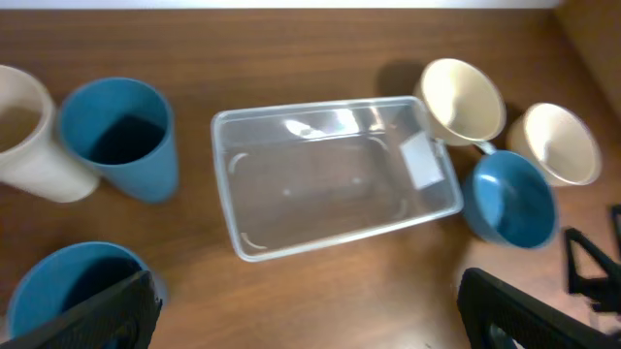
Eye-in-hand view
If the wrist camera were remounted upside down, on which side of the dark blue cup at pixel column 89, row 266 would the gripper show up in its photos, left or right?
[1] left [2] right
1
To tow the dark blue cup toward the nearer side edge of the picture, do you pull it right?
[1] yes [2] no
2
